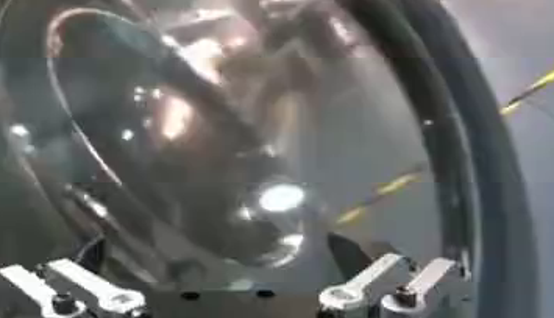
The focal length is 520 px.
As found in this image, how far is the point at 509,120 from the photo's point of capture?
159.3 cm

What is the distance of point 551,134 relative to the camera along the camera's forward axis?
136.4 centimetres

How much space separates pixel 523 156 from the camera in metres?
1.374

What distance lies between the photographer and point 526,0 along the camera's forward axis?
8.193 ft

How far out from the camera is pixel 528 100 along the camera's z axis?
1.613m

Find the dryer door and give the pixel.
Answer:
(167,98)

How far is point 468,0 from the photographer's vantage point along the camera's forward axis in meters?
3.487
